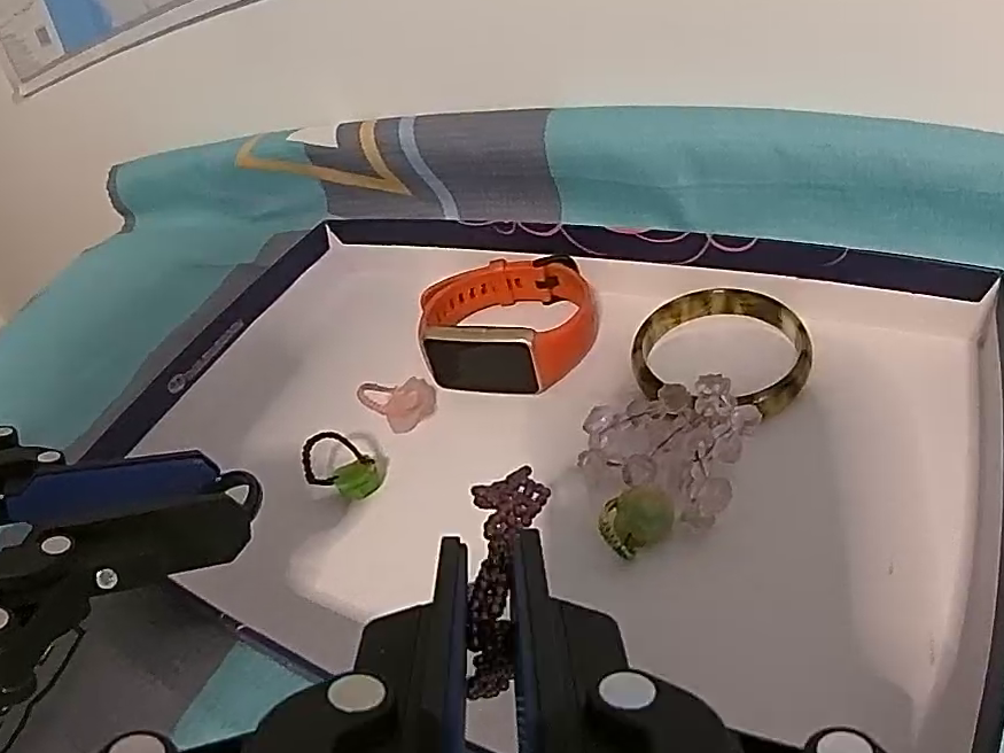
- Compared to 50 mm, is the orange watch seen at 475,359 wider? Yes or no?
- yes
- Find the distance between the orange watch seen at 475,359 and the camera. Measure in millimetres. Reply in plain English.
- It's 243 mm away.
